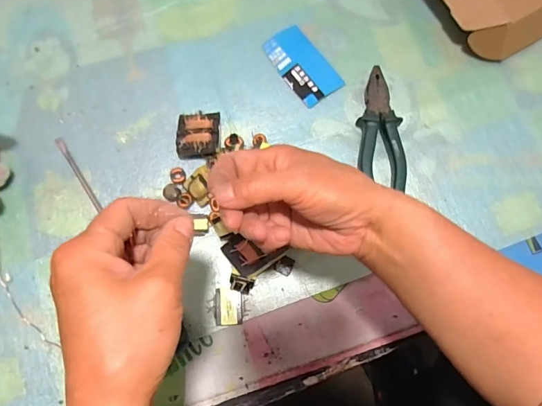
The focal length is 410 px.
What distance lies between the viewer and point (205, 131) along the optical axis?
1.589 feet

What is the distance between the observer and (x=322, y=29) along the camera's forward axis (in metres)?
0.537

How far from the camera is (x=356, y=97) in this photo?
51.4 centimetres

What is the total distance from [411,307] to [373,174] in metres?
0.222

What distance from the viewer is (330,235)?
0.965 ft

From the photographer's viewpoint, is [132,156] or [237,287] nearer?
[237,287]

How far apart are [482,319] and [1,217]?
501mm

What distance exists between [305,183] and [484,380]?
179 millimetres

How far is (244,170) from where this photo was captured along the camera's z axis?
0.989 feet

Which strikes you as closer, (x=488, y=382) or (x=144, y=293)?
(x=144, y=293)

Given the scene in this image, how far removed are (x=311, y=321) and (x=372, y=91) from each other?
11.18 inches

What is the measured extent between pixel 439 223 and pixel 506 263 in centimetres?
5.1

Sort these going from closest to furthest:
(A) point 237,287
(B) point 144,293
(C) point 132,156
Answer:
(B) point 144,293
(A) point 237,287
(C) point 132,156

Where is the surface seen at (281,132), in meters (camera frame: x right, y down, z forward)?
(0.013, -0.087, 0.505)

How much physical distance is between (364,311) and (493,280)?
20.6 cm

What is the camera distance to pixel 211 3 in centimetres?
54.2

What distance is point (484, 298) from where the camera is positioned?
10.30 inches

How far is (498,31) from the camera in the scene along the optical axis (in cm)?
49.5

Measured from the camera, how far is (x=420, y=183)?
48.9 cm

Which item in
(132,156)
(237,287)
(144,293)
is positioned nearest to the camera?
(144,293)

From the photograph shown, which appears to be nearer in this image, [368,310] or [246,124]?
[368,310]

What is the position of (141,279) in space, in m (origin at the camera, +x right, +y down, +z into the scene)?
(-0.067, 0.039, 0.209)

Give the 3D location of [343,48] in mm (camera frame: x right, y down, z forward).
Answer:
(95, -202, 532)
